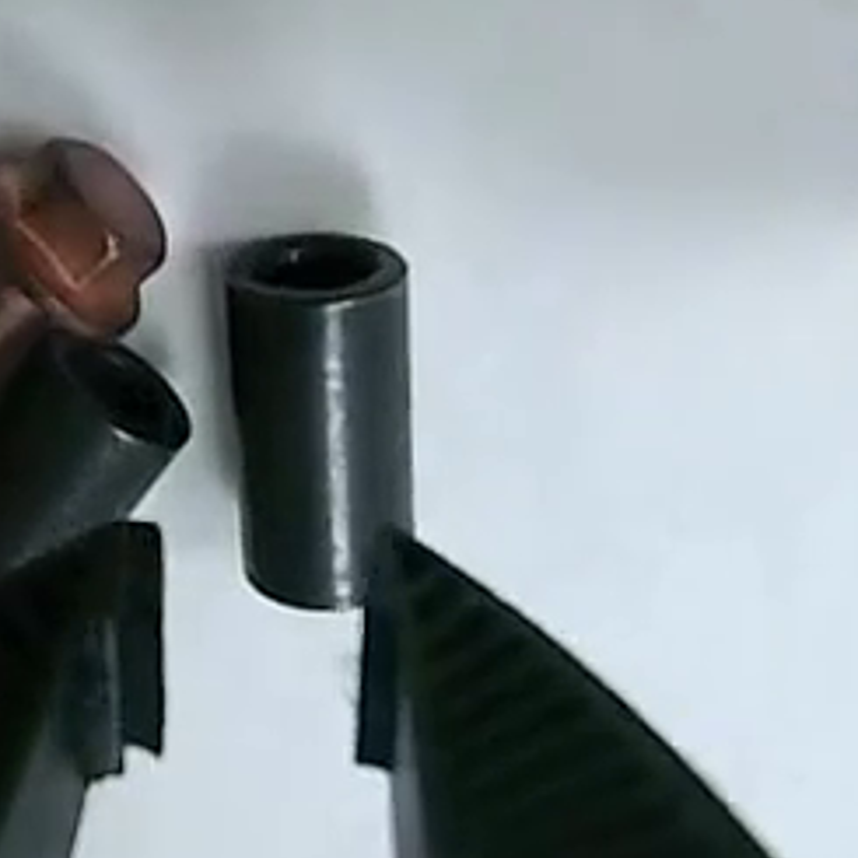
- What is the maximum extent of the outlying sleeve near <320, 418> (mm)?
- 37 millimetres
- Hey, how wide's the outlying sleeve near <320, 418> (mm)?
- 17 millimetres
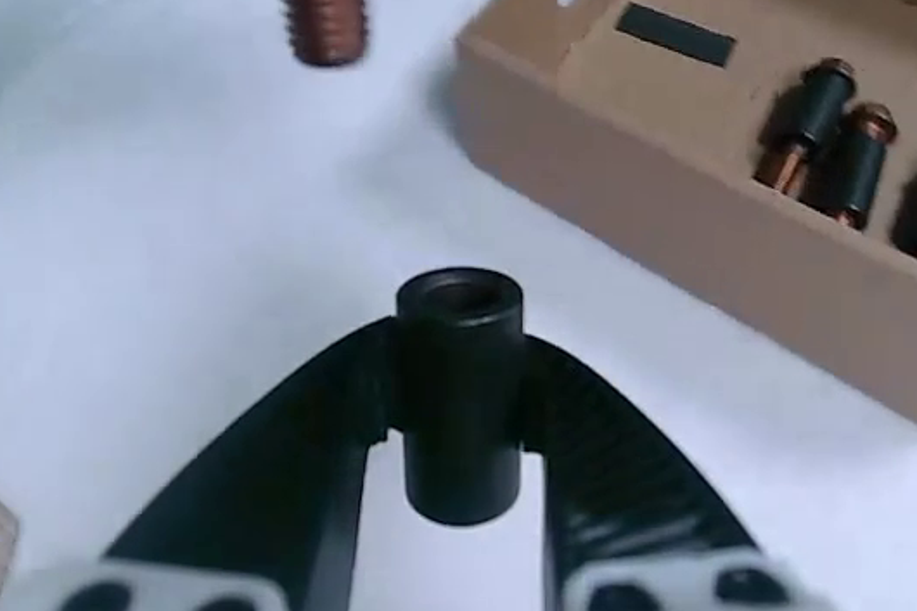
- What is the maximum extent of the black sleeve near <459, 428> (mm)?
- 45 millimetres
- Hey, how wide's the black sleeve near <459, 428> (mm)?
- 20 millimetres
